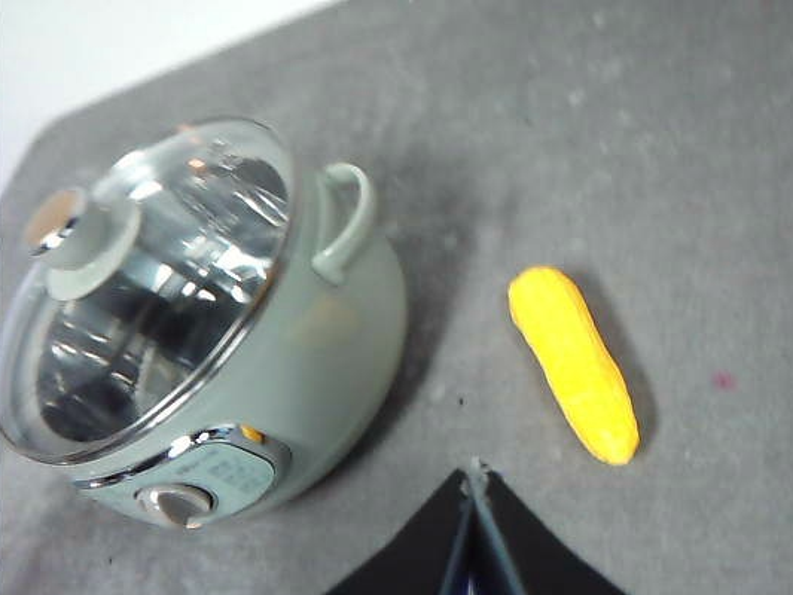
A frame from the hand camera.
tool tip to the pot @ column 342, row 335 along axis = 254 mm.
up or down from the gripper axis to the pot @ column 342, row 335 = Down.
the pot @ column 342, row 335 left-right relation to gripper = Left.
